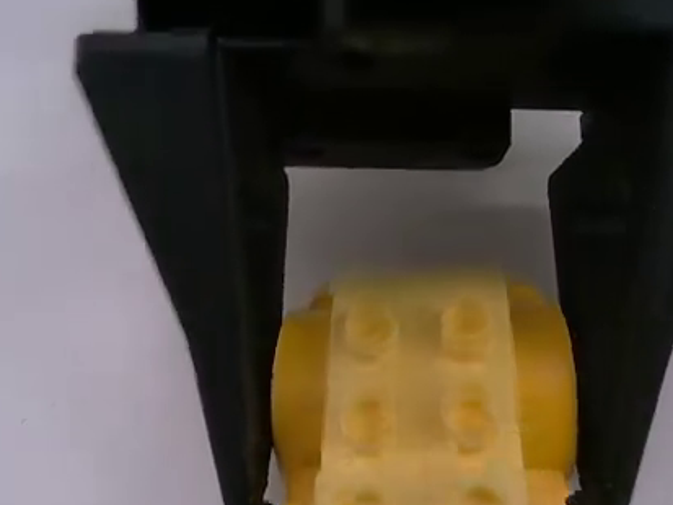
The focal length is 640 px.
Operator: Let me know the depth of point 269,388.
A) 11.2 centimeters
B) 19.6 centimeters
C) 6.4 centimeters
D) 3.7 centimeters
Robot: A
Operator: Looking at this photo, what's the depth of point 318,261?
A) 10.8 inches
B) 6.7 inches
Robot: B
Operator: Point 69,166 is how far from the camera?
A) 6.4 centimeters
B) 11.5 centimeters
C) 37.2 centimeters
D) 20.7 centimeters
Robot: D
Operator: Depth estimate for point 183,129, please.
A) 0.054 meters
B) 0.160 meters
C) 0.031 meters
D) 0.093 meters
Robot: D
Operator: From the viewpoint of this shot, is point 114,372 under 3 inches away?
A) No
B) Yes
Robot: A
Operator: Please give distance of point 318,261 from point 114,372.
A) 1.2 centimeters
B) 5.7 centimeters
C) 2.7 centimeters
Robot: B
